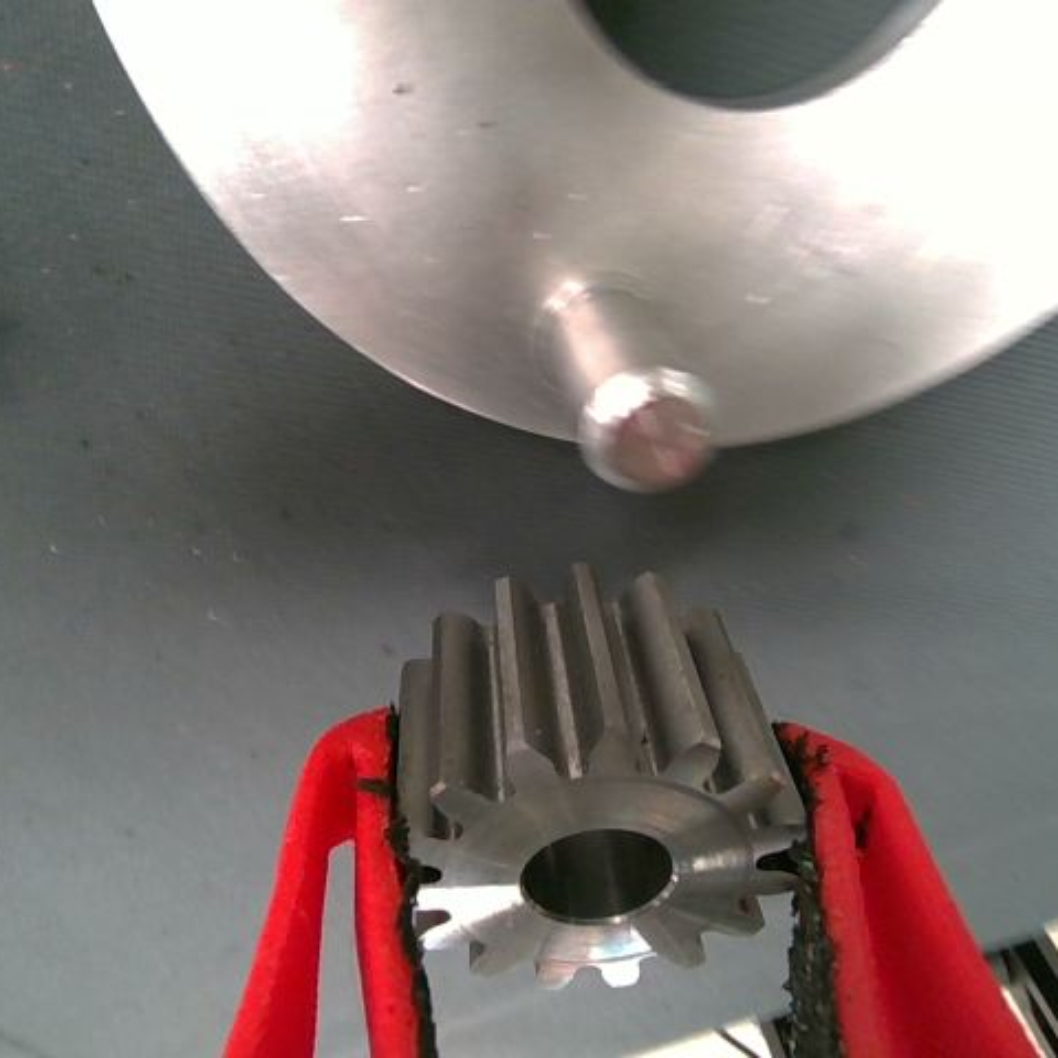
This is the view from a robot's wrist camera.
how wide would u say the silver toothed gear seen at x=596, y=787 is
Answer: 3.6 cm
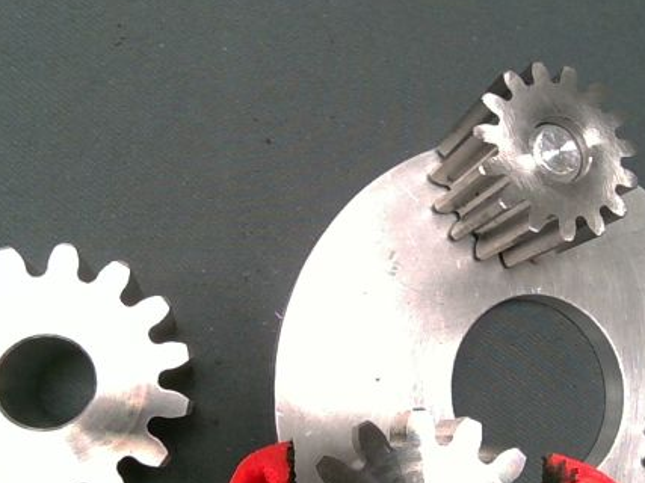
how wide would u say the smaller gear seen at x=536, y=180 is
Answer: 4.5 cm
